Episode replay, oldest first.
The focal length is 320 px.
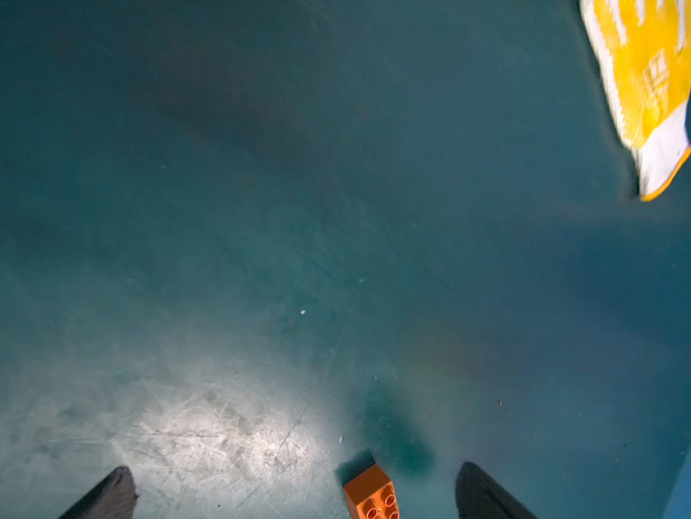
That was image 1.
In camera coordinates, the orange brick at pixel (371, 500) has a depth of 22.6cm.
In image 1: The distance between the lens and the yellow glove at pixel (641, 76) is 31.8cm.
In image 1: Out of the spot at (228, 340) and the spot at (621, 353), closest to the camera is the spot at (228, 340).
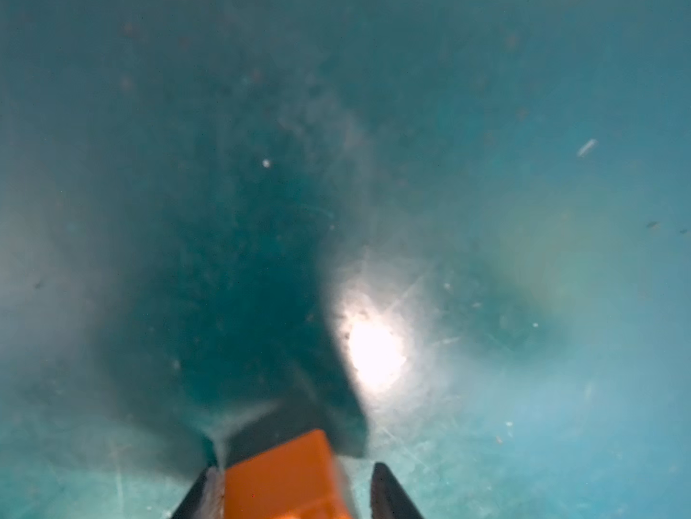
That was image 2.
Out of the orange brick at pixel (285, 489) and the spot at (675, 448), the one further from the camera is the spot at (675, 448).
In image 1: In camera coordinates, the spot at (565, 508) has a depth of 41.7cm.
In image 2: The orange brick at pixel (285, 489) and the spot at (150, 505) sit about 4.5cm from each other.
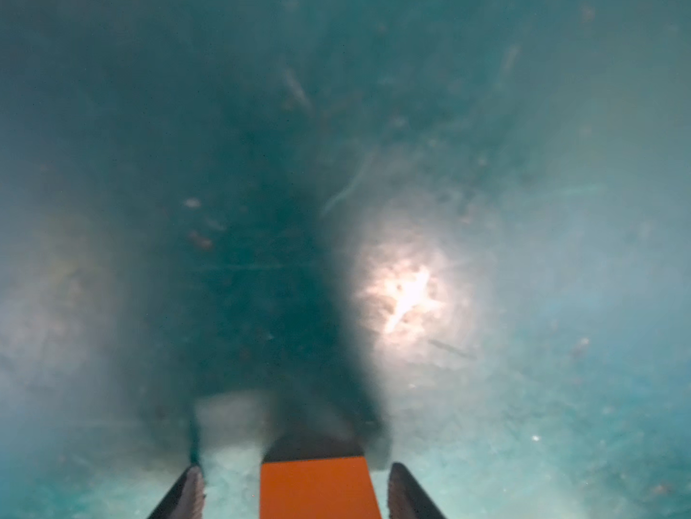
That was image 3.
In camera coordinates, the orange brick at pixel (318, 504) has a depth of 8.1cm.
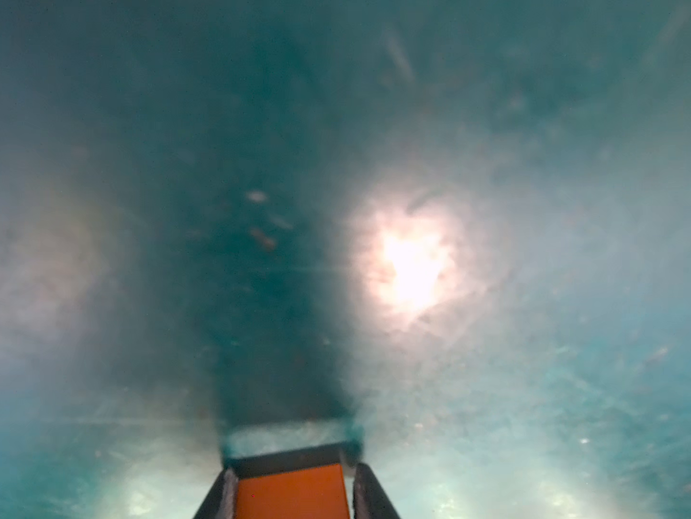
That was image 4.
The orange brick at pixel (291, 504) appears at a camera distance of 8.7cm.
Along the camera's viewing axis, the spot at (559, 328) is 8.0cm out.
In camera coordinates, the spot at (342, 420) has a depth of 8.5cm.
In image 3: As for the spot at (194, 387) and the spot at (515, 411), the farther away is the spot at (515, 411).
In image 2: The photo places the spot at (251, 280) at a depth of 6.6cm.
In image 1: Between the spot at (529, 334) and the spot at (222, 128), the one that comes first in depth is the spot at (222, 128).
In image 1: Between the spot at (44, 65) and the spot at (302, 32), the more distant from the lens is the spot at (302, 32).
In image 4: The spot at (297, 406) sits 7.9cm from the camera.
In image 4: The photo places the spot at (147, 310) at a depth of 5.8cm.
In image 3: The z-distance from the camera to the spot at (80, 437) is 7.3cm.
